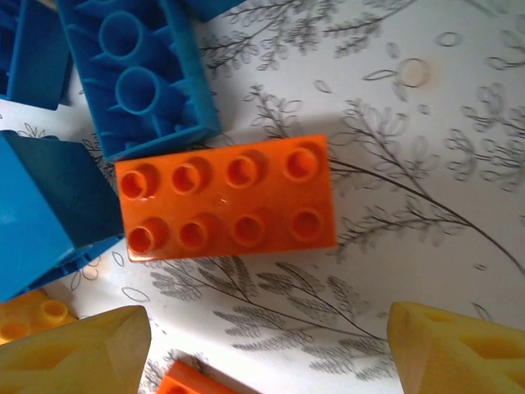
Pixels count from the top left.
Would moving the gripper left in the camera's view bring it closer to the smooth-sided blue brick at (61,219)?
Answer:
Yes.
Should a centred tool travel towards or away from the left side of the frame to grab the small blue brick at (35,65)?
Answer:
Towards.
If I poke the small blue brick at (35,65) on its right side, will it slide toward the centre of the photo?
Answer:
No.
Does nudging the smooth-sided blue brick at (61,219) on its right side, as the camera sees it, move it closer or farther, relative to the red-orange lego at (254,197)?
Answer:
Farther.
